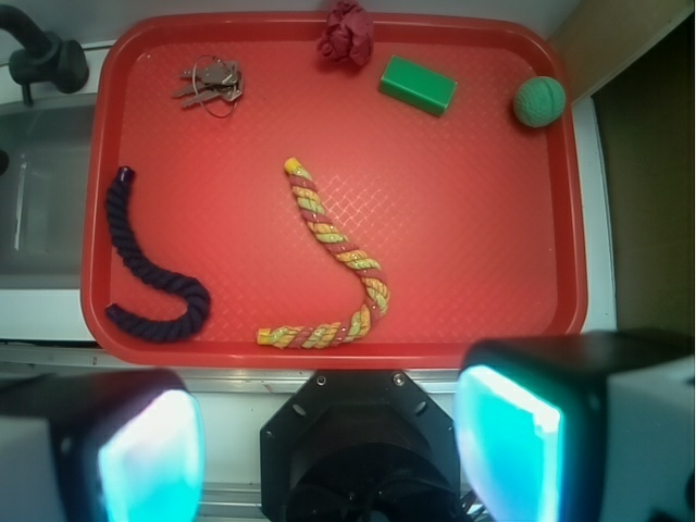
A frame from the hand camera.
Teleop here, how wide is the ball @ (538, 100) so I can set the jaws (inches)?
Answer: Approximately 1.7 in.
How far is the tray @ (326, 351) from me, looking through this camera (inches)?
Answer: Approximately 11.2 in.
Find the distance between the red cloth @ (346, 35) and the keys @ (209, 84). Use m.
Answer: Approximately 0.125 m.
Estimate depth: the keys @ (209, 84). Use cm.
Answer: Approximately 30.6 cm.
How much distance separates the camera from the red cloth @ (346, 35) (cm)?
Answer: Approximately 27.9 cm.
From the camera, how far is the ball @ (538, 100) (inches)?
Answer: Approximately 11.4 in.
